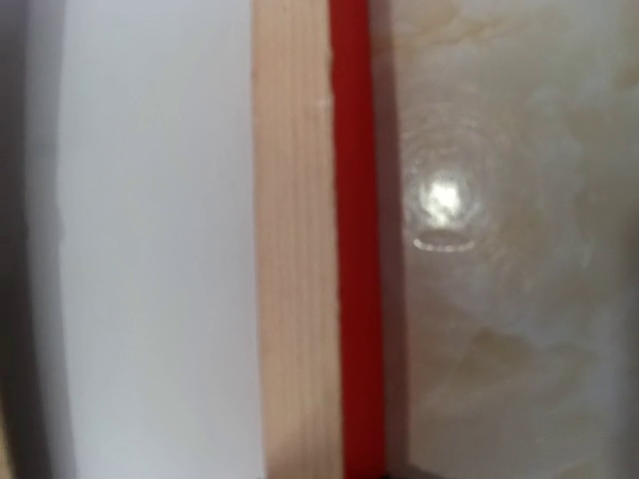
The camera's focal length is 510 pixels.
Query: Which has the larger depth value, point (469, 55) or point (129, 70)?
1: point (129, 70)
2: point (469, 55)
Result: 1: point (129, 70)
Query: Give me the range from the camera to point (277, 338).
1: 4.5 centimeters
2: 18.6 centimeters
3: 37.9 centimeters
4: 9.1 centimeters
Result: 4: 9.1 centimeters
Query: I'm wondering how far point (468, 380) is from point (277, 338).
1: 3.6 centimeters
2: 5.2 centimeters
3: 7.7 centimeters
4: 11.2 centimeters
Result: 1: 3.6 centimeters
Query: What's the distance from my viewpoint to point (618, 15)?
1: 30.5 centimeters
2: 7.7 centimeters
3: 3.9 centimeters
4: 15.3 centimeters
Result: 2: 7.7 centimeters
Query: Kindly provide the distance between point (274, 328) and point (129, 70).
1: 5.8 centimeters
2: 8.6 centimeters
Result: 2: 8.6 centimeters
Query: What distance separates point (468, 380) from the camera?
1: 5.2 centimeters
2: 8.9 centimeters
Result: 2: 8.9 centimeters
